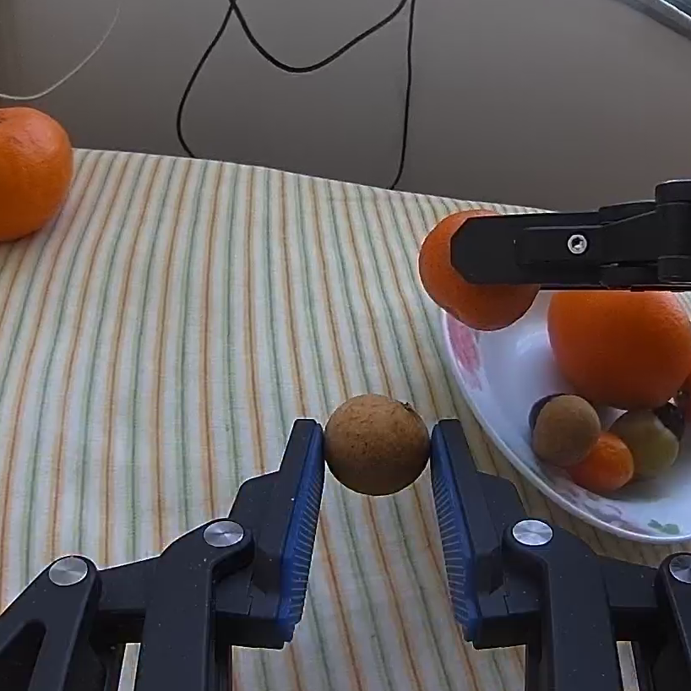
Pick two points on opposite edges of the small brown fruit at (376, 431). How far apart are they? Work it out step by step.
True size ≈ 2.3 cm
Edge pixels: (376, 394), (376, 495)
Size in the image = 495 − 394 = 101 px
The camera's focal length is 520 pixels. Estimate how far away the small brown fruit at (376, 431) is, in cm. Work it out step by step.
Distance = focal length × true size / size in the image = 520 × 2.3 / 101 = 11.8 cm
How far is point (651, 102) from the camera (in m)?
0.51
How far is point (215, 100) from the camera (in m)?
0.43
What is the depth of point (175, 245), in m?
0.23
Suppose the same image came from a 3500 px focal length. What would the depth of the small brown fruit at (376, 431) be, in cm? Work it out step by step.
Distance = focal length × true size / size in the image = 3500 × 2.3 / 101 = 79.7 cm
